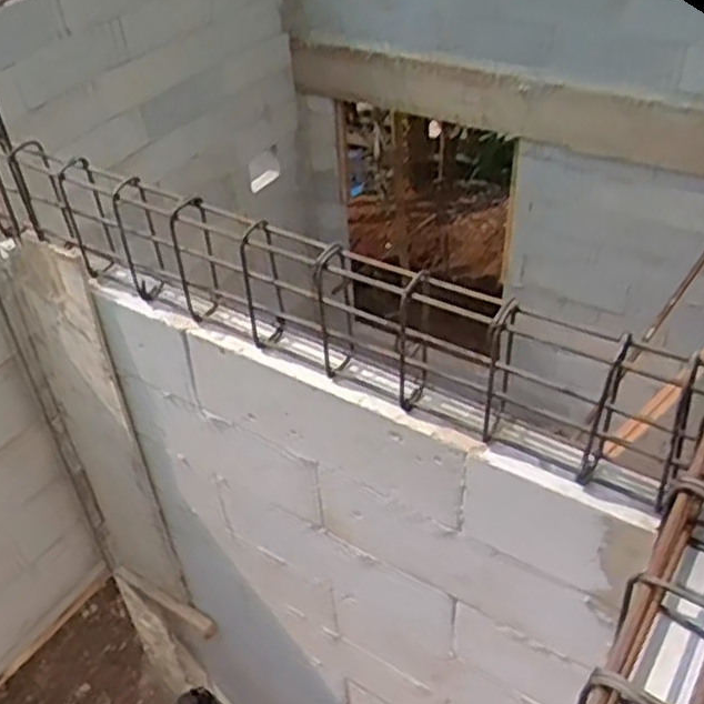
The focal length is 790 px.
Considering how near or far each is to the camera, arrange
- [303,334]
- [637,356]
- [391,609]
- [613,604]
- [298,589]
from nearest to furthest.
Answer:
[637,356] → [613,604] → [303,334] → [391,609] → [298,589]

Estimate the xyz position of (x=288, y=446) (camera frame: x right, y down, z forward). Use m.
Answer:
(-0.131, 0.194, 1.612)

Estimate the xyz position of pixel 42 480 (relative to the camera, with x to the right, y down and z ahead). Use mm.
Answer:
(-903, 374, 2282)

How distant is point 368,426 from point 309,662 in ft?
3.535

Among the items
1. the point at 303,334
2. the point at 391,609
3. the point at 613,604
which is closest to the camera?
the point at 613,604

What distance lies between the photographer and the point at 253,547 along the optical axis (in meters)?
1.980

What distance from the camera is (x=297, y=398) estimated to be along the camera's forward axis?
1492mm

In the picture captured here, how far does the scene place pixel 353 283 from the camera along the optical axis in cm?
132.6

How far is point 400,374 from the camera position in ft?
4.513

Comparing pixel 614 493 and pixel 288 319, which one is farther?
pixel 288 319

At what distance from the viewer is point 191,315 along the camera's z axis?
1638 millimetres

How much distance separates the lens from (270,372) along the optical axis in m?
1.501

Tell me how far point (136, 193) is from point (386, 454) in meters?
0.740

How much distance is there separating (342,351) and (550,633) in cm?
63.4

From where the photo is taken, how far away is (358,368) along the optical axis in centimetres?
143.1

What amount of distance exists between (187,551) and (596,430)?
1.474 m

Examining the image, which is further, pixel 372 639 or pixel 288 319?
pixel 372 639

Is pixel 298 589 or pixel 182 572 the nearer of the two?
pixel 298 589

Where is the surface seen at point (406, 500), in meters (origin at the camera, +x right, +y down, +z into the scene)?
(0.100, 0.269, 1.430)

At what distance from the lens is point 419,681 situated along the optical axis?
1.861 m

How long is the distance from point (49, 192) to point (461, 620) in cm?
128.5

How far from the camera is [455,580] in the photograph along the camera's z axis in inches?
58.97

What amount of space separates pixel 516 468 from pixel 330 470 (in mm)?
447
